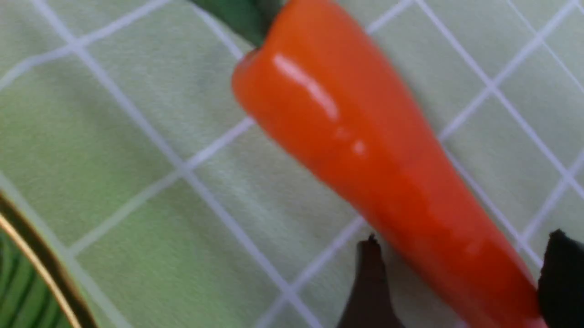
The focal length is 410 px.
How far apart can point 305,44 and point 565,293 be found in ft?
0.290

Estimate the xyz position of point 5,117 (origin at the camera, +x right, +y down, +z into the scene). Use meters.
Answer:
(-0.083, -0.015, 0.116)

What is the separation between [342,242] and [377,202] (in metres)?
0.022

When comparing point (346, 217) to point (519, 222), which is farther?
point (519, 222)

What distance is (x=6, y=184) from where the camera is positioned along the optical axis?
11.2cm

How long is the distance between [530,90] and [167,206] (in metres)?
0.157

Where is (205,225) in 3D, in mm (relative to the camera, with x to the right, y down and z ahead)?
(-29, 16, 124)

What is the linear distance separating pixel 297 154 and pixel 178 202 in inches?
1.51

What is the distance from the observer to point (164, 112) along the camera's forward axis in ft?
0.425

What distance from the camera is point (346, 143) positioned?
116 millimetres

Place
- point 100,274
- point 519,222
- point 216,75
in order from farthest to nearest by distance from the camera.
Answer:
point 519,222, point 216,75, point 100,274

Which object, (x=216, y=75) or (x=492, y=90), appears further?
(x=492, y=90)

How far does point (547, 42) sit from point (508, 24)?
0.071ft

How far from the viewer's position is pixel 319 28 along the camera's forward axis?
11.4 cm

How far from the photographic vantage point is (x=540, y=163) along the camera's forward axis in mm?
170

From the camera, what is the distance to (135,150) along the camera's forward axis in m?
0.124

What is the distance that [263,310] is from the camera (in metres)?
0.122

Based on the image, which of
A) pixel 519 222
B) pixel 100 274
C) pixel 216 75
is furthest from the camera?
pixel 519 222

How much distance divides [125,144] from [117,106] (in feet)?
0.040

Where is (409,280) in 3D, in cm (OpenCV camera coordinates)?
(3.6, 3.7, 13.9)

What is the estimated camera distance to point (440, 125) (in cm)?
16.1

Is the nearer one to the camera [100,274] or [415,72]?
[100,274]

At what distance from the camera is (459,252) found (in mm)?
122
